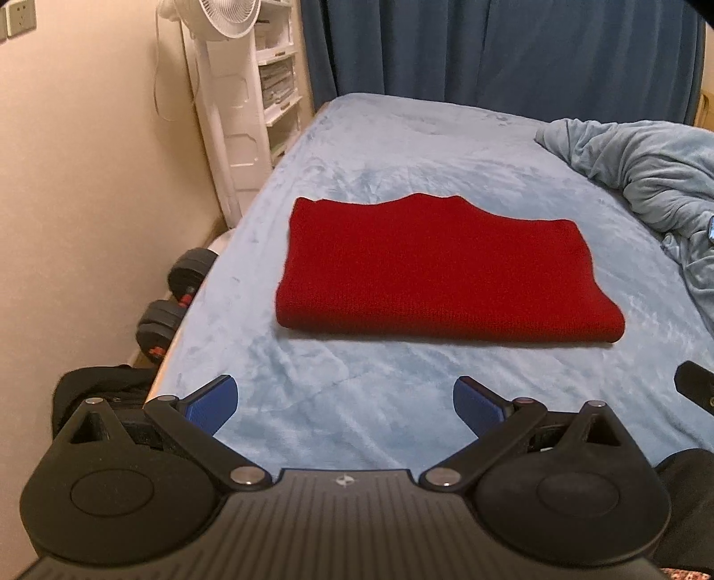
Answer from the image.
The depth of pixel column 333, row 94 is one hundred thirty centimetres.
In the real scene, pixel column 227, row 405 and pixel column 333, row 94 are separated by one hundred fifty-two centimetres, point to point.
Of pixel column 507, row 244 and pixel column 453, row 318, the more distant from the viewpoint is pixel column 507, row 244.
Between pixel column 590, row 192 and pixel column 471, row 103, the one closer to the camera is pixel column 590, row 192.
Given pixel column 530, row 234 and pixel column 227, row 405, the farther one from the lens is pixel column 530, row 234.
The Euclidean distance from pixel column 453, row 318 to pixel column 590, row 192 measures seventy-four centimetres.
